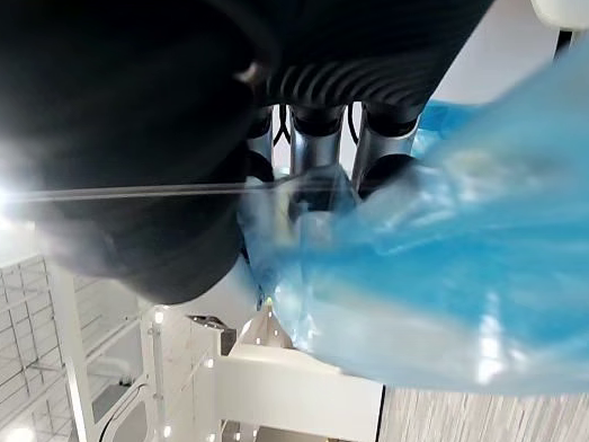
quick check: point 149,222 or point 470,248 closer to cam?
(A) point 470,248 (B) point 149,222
B
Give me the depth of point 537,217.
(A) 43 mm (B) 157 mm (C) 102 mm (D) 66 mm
C
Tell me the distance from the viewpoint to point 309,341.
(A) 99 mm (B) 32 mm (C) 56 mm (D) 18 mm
A
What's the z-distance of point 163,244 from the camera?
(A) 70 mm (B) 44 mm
A
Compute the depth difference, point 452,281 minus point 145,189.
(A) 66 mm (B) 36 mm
B
